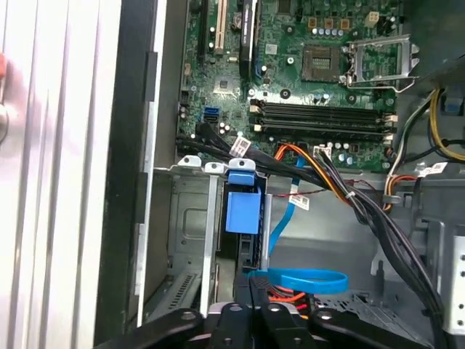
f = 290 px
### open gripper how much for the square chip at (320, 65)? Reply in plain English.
The square chip at (320, 65) is approximately 0.040m in width.

